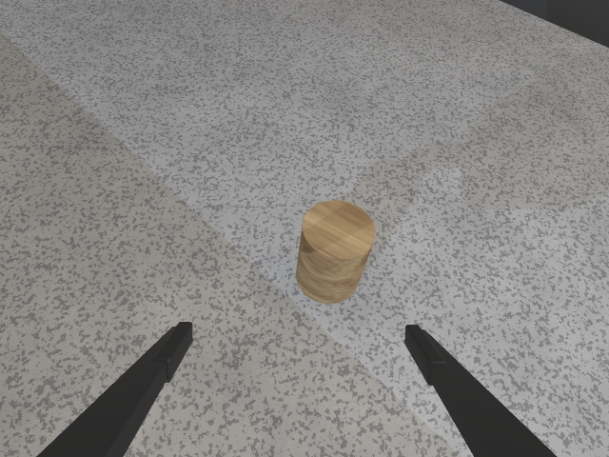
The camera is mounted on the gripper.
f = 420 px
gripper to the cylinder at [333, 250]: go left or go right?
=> Right.
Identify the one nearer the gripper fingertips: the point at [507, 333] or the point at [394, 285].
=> The point at [394, 285].
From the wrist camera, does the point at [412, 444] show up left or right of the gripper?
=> Right.
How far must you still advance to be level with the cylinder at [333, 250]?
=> Approx. 64 millimetres.
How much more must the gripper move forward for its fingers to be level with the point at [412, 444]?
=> Approx. 39 millimetres.
